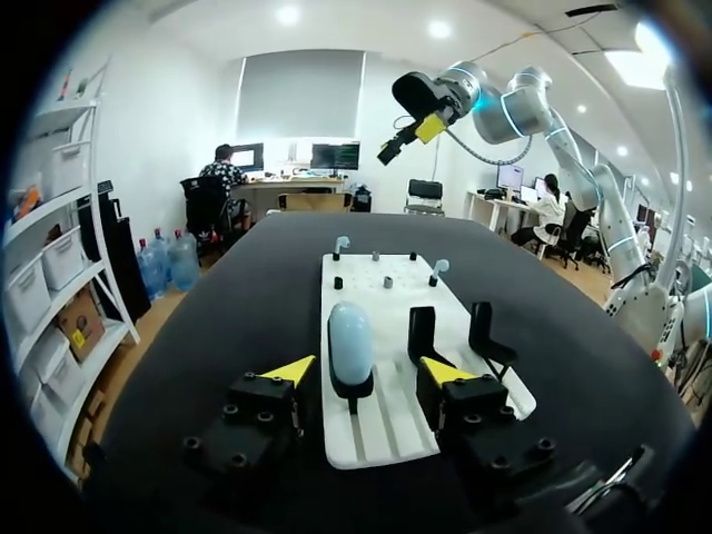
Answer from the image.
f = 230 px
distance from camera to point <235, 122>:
214.5cm
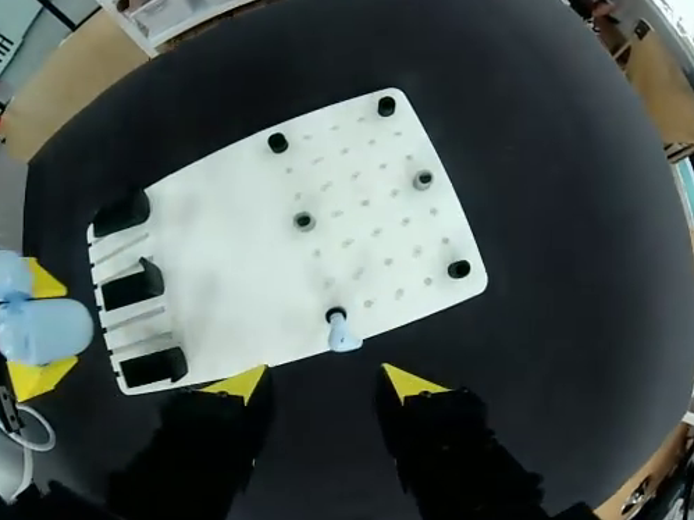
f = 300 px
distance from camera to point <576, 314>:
17.6cm
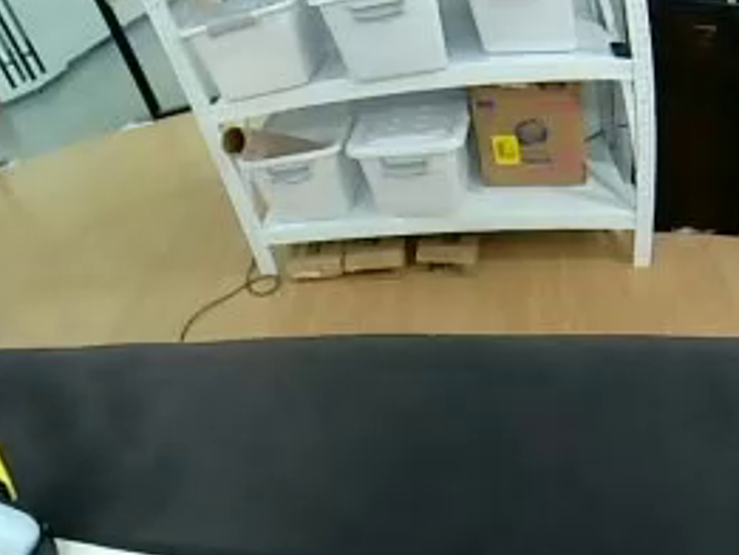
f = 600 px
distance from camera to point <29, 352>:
49.2cm
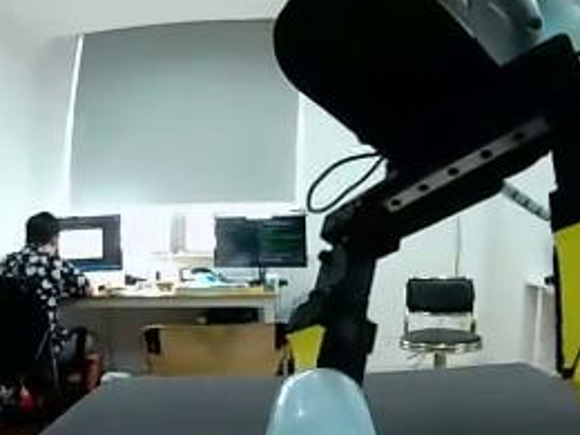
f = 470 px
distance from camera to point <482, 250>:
287.3cm
